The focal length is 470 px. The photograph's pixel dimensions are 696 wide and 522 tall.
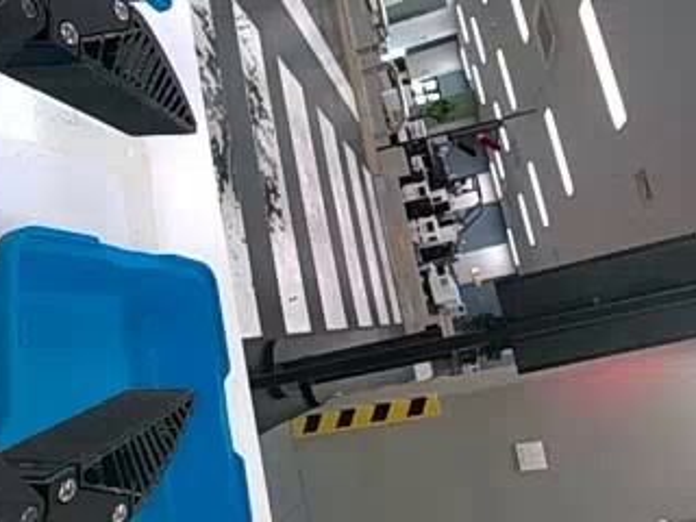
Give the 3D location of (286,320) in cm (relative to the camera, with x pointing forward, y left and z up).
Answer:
(281.8, 36.4, -35.4)

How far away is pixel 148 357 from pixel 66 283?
126 mm

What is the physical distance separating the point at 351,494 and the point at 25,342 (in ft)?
7.641

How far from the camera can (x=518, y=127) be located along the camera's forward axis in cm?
642.1

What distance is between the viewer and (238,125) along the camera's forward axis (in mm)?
2767

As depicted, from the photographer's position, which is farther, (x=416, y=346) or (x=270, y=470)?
(x=270, y=470)

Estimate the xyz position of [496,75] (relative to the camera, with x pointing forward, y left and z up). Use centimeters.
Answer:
(639.9, -205.4, 256.7)

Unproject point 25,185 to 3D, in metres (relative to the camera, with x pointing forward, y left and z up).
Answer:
(0.414, 0.278, 0.065)

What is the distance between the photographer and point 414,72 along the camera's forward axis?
22.092 feet

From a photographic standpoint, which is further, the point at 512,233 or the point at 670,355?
the point at 512,233

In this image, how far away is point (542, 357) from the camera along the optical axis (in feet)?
5.397

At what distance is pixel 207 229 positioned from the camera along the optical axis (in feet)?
2.262

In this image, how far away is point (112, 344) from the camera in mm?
480

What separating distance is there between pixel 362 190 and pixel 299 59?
2002 millimetres

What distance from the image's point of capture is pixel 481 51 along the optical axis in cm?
640.1

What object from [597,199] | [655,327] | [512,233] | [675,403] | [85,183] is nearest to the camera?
[85,183]

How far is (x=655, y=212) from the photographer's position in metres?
3.949

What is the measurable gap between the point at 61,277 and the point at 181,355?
0.151m

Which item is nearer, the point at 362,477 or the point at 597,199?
the point at 362,477

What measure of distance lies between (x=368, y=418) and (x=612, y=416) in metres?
1.153

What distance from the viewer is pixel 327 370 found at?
173.4 cm

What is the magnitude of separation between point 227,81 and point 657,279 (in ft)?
7.831

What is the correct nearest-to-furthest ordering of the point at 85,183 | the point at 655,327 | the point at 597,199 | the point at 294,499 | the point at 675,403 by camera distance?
the point at 85,183 → the point at 655,327 → the point at 675,403 → the point at 294,499 → the point at 597,199
